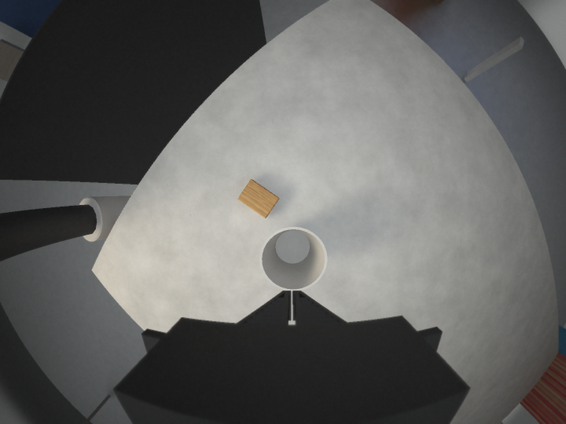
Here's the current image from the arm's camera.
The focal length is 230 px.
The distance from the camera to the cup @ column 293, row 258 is 0.340 m.
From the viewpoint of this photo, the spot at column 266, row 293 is 0.350 m away.
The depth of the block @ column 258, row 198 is 0.321 m.
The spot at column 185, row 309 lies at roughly 0.357 m from the camera.
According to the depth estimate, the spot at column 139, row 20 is 0.314 m from the camera.
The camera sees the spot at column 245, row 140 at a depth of 0.333 m.
